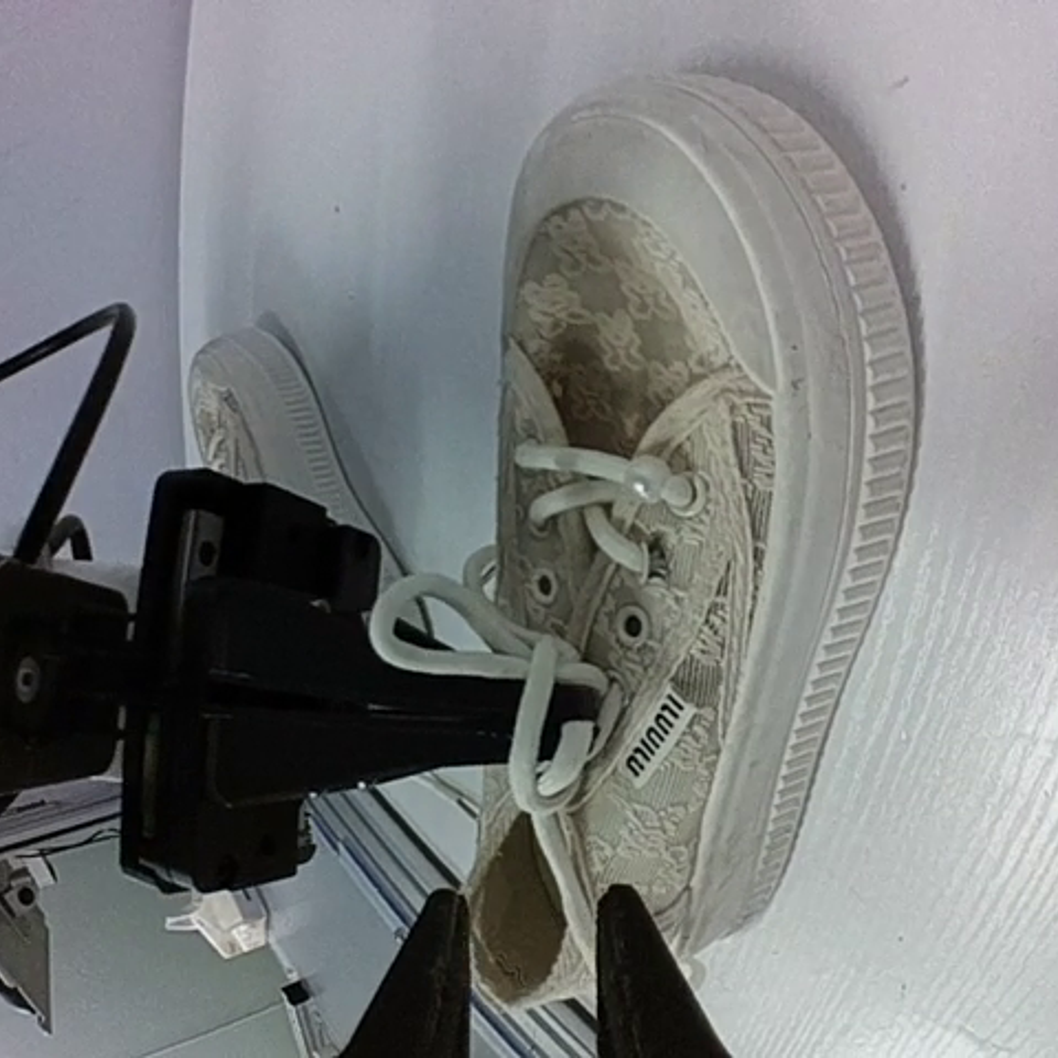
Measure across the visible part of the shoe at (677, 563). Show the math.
Real span: about 9.4 cm
Opposite edges: (499, 503), (864, 626)
Span in the image = sqrt((864 - 499)^2 + (626 - 503)^2) = 385 px
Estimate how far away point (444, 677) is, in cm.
15.1
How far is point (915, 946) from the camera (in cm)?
17.1
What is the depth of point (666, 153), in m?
0.13
